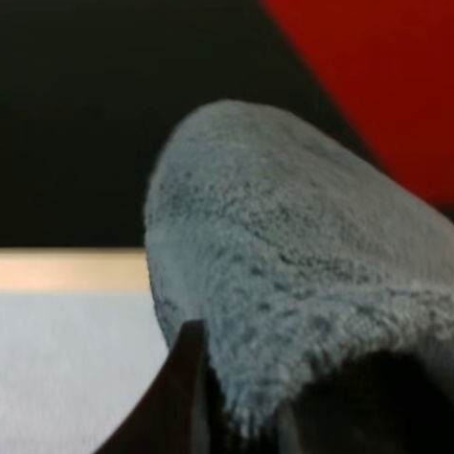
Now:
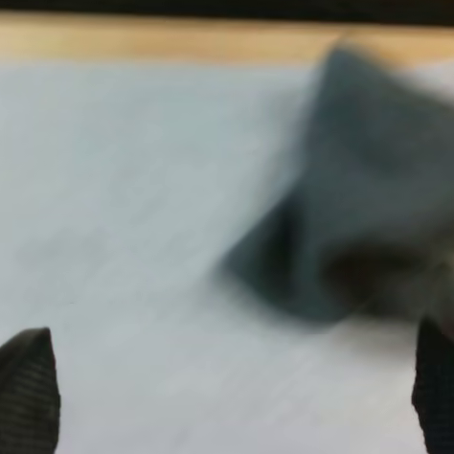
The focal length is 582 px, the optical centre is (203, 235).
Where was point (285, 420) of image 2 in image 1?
out of view
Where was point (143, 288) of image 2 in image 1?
out of view
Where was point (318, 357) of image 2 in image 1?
out of view
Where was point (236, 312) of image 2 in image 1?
out of view
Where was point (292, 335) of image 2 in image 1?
out of view
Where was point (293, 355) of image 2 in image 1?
out of view
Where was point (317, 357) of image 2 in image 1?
out of view
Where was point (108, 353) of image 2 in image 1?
out of view
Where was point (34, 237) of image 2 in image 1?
out of view
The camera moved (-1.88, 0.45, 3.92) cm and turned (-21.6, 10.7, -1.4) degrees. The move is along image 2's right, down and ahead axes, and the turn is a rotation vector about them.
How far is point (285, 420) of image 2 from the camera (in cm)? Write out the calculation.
Match in image 1: out of view, so can't triangulate
Estimated depth ≈ 35.7 cm
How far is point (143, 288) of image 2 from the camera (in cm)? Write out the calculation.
Match in image 1: out of view, so can't triangulate
Estimated depth ≈ 39.2 cm
